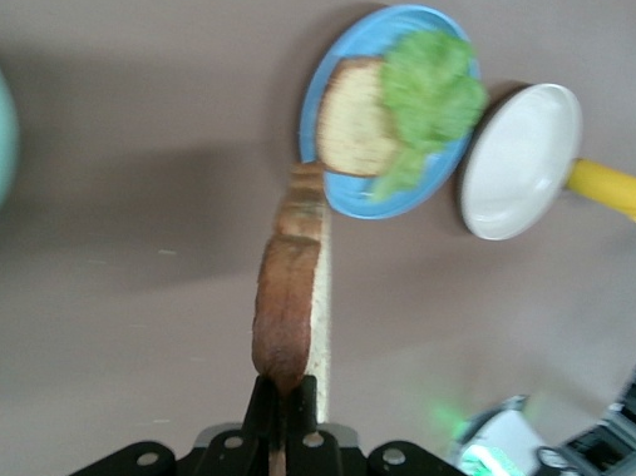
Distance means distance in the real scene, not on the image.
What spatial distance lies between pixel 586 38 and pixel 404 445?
630 millimetres

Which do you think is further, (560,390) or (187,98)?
(560,390)

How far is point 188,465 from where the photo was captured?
0.389ft

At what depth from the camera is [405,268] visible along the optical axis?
59.3 centimetres

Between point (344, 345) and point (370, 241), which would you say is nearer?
point (370, 241)

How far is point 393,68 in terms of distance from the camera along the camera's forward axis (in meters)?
0.416

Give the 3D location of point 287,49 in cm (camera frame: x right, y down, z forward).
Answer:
(-2.4, -15.1, 38.2)

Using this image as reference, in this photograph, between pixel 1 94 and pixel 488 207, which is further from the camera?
pixel 488 207

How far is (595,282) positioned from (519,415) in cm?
32.3

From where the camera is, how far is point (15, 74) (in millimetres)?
293

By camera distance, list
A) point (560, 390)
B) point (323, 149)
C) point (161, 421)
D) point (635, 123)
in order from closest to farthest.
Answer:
point (323, 149) < point (161, 421) < point (635, 123) < point (560, 390)

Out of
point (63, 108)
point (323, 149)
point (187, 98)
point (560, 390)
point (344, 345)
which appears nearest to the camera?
point (63, 108)

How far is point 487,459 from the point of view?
883 millimetres

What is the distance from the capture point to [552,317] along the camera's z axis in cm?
89.3

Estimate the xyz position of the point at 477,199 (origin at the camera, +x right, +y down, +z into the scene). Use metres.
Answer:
(0.195, -0.047, 0.594)

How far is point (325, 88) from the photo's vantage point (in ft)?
1.310

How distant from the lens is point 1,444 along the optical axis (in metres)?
0.407

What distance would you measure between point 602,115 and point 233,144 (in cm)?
55.8

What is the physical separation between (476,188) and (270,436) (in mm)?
504

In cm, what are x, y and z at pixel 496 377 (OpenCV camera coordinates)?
(31.9, 25.0, 87.8)

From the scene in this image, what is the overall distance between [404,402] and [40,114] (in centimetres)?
62.3

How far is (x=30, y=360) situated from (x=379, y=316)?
1.237 feet

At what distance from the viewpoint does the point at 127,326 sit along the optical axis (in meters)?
0.420
